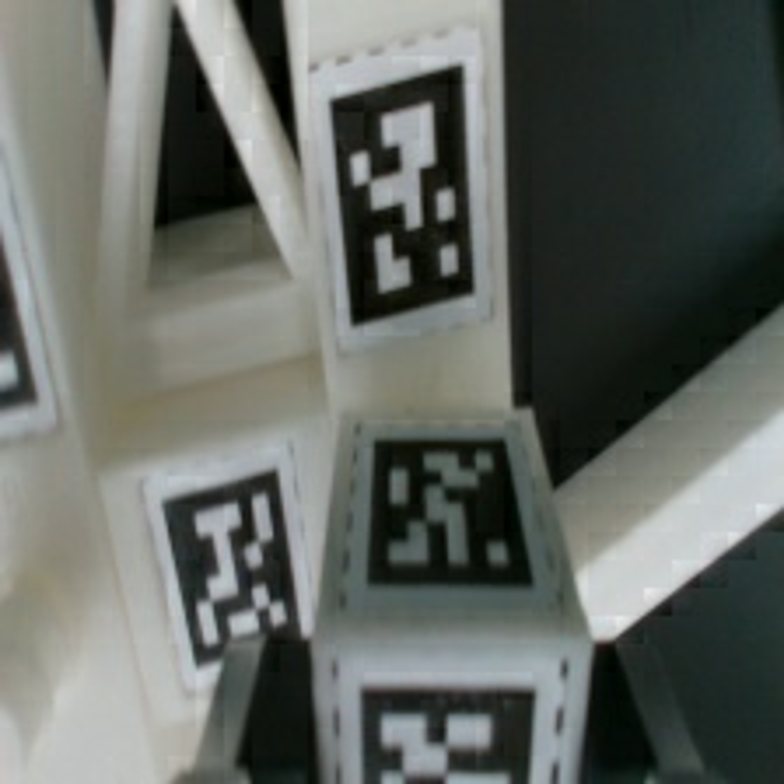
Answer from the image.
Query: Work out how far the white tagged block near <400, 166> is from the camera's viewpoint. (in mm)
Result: Estimated at 108 millimetres.
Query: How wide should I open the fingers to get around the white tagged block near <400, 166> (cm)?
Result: Somewhere near 3.2 centimetres.
